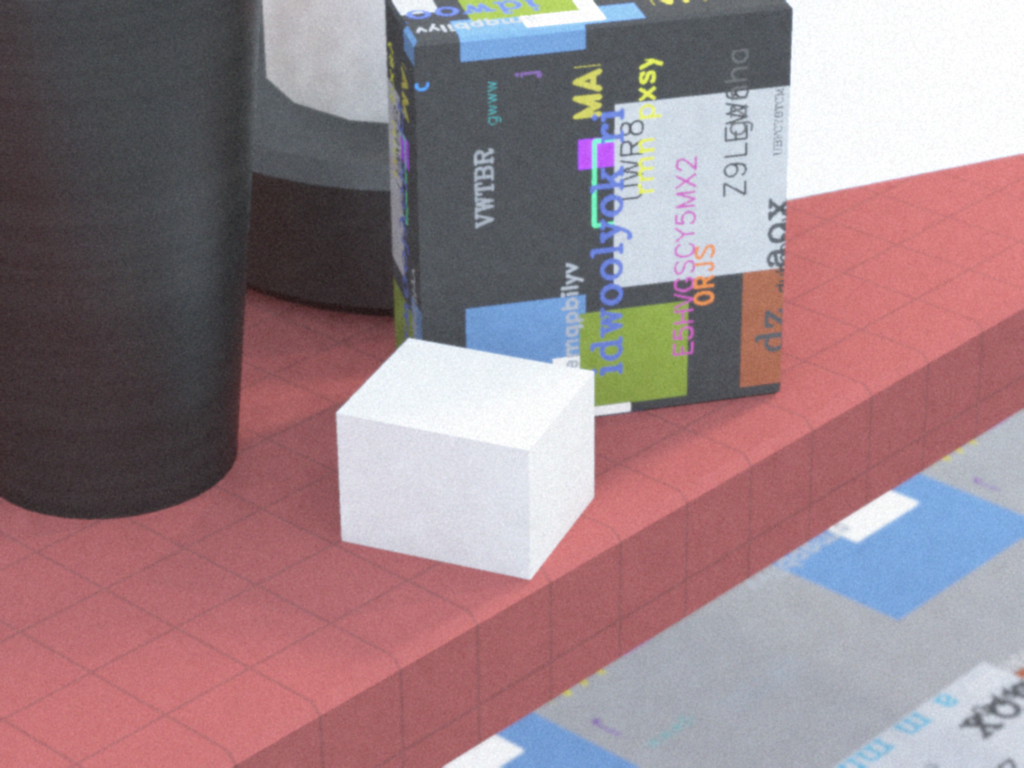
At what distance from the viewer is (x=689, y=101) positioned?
22.45 inches

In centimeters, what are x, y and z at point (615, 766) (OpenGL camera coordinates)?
(6.2, -22.8, -179.3)

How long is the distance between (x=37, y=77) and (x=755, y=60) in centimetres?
13.9

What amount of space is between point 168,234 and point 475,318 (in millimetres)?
71

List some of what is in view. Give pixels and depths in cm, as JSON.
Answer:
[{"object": "box", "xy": [595, 188], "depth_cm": 57.4}]

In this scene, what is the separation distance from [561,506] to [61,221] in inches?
4.12

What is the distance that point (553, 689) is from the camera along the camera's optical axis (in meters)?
0.558

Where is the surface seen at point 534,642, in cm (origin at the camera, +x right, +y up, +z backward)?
(0.4, -4.7, -54.9)

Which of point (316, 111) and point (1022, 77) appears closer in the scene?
point (316, 111)

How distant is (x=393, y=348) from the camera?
62.5cm

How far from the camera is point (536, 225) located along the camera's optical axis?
1.884 ft

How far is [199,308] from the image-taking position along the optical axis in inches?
21.65

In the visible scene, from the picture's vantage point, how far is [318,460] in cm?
58.4

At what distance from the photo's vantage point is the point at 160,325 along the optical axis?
1.790ft

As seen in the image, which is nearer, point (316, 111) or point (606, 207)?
point (606, 207)

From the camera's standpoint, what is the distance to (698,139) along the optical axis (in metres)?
0.574

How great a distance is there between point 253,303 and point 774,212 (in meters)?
0.123
